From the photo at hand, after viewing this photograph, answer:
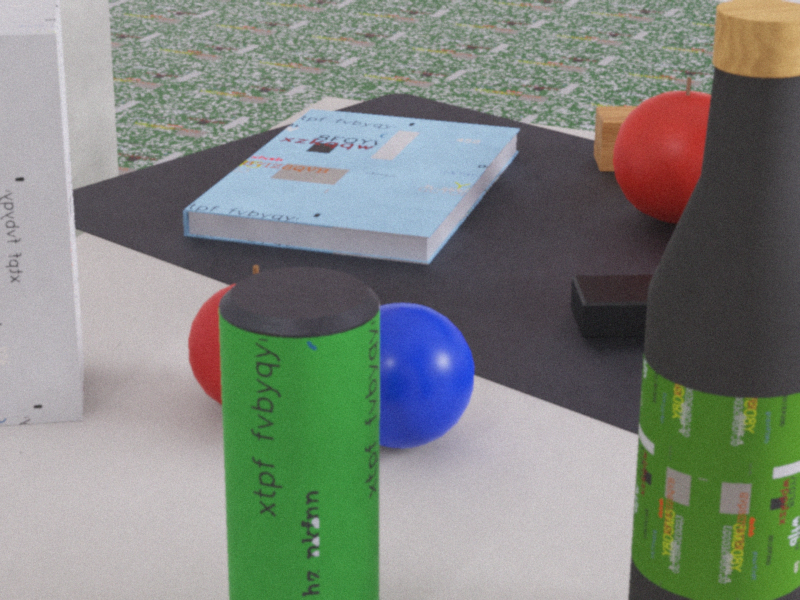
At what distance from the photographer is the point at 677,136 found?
98.8cm

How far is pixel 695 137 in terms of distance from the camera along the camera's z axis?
0.986 metres

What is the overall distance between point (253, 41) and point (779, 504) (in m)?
4.569

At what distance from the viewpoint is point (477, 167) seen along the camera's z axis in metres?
1.074

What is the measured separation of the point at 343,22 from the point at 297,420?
4.765m

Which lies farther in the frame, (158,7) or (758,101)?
(158,7)

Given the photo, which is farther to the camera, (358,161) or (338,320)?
(358,161)

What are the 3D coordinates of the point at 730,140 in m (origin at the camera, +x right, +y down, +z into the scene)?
(0.101, -0.049, 0.537)

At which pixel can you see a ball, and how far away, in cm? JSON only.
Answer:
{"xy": [421, 375], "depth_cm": 73.2}

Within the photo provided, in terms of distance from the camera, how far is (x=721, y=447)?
55.8 centimetres

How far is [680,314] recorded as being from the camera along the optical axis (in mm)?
551

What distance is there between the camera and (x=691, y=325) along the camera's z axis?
549 millimetres

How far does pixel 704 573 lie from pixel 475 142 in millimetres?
579

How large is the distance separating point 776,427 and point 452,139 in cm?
59.4

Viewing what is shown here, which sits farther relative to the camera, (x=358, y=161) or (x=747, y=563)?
(x=358, y=161)

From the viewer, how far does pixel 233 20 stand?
526.5 cm

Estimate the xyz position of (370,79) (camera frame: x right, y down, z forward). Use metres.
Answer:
(-0.078, -0.584, 4.666)

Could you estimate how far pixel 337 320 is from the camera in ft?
1.839
